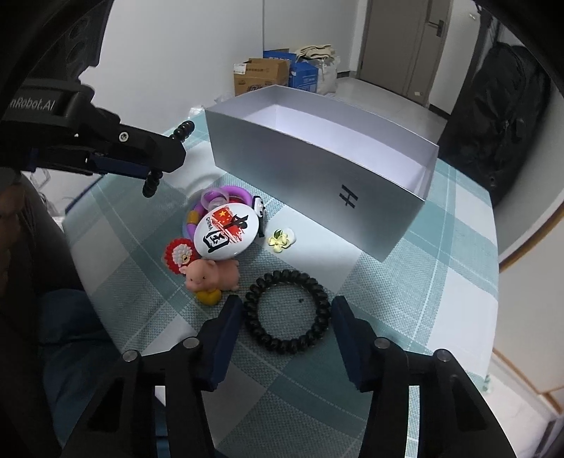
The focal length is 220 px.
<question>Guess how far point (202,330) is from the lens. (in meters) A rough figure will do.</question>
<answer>Its depth is about 0.08 meters.</answer>
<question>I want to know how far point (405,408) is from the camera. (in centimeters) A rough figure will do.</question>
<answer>Point (405,408) sits about 4 centimeters away.</answer>
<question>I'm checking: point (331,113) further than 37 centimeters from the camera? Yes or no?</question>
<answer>No</answer>
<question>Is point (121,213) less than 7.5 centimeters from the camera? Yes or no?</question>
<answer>No</answer>
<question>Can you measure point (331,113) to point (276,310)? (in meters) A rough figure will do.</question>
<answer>roughly 0.19 meters</answer>
